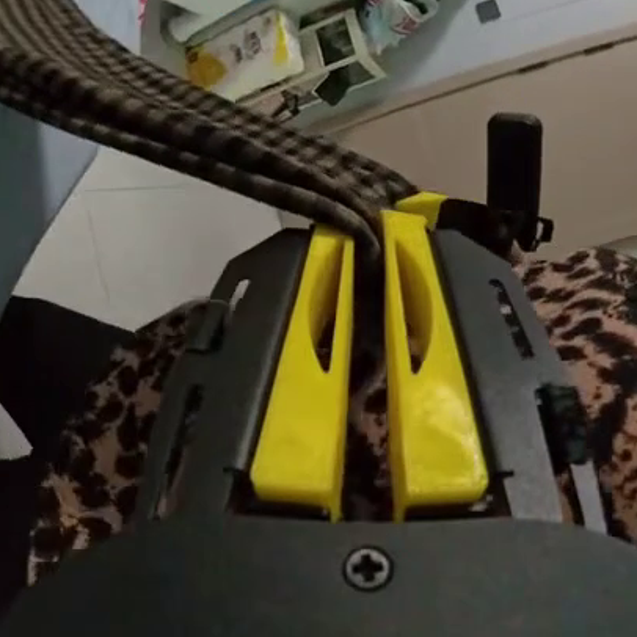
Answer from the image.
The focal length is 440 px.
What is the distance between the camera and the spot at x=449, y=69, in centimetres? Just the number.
209
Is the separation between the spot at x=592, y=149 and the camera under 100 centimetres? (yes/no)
No.
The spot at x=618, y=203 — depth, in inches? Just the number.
75
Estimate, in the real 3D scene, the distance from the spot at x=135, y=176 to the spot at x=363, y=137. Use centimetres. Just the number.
131
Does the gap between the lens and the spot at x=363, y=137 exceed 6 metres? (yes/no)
No.
